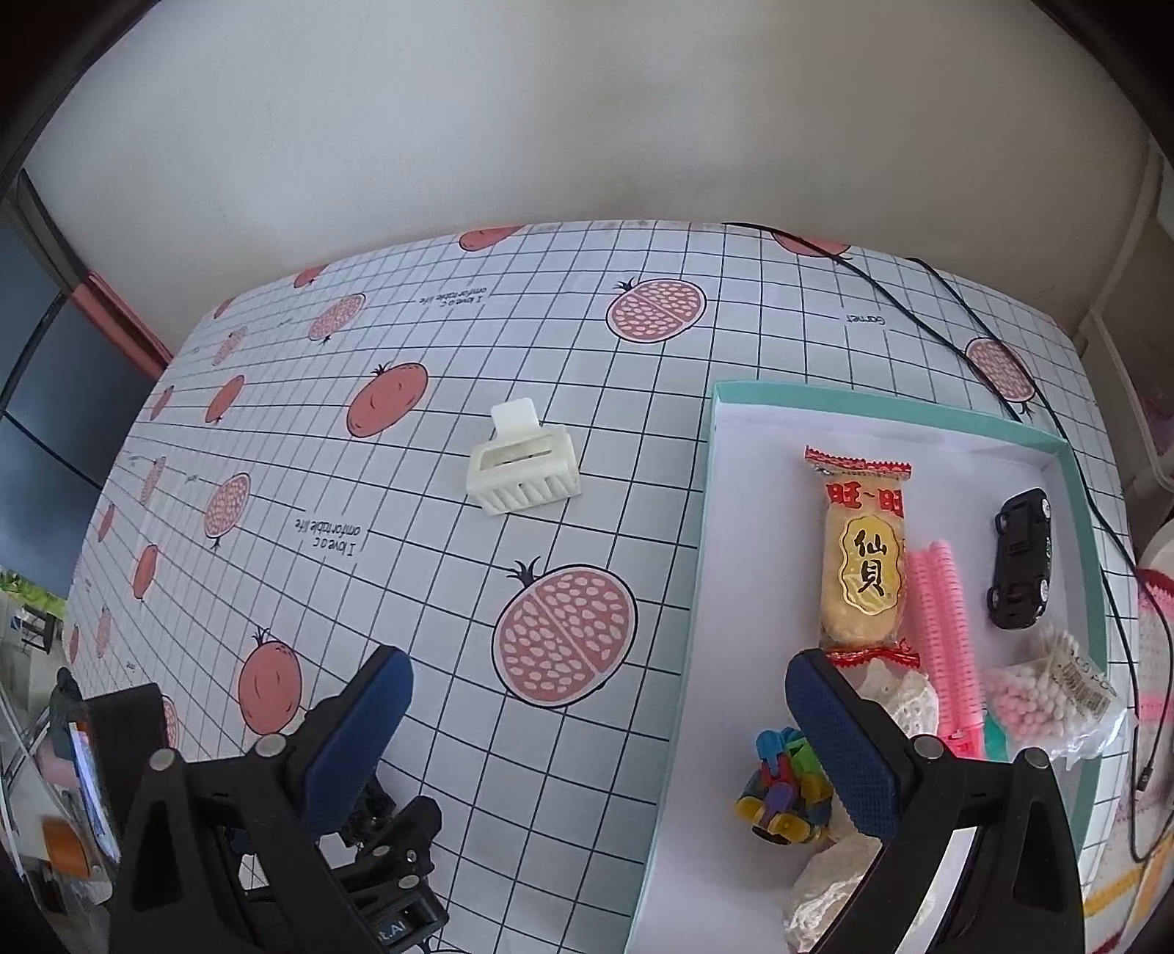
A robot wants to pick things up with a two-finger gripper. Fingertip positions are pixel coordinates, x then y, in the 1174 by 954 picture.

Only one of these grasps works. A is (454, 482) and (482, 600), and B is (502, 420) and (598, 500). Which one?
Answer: B

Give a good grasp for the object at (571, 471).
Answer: [[461, 507], [585, 429]]

